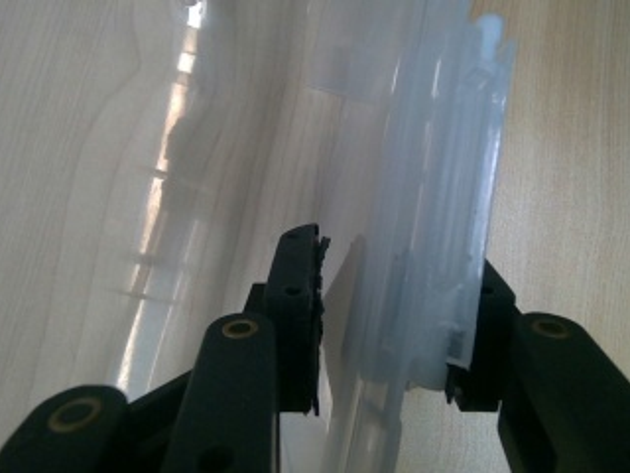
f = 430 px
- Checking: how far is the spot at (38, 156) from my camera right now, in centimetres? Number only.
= 14.8
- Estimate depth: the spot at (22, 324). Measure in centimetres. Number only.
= 14.0
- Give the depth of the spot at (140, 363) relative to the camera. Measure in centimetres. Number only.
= 14.4
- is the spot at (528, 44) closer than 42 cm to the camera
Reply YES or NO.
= YES
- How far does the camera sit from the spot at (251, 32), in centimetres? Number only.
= 16.5
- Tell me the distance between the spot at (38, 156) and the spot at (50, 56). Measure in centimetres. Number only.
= 3.7
